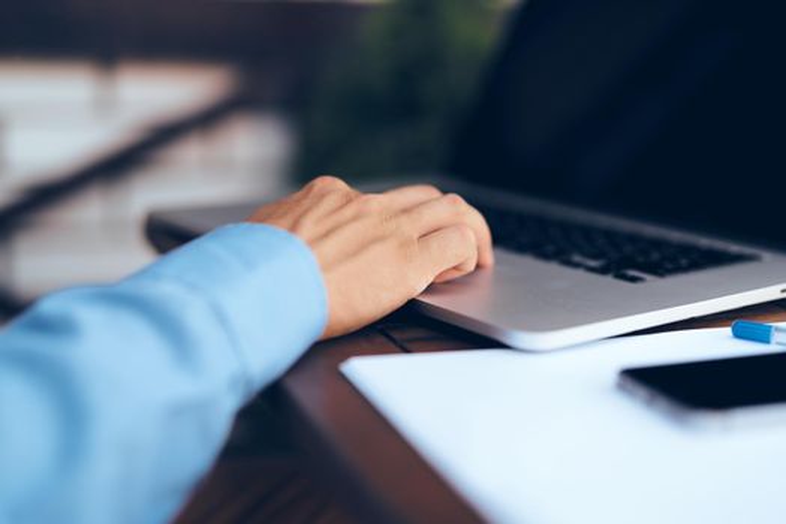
Nearer to camera: the laptop keyboard, or the shirt cuff?
Answer: the shirt cuff
How far apart are the shirt cuff at x=255, y=292 and the laptop keyboard at x=602, y=249 in real space, point to point?
Answer: roughly 277 mm
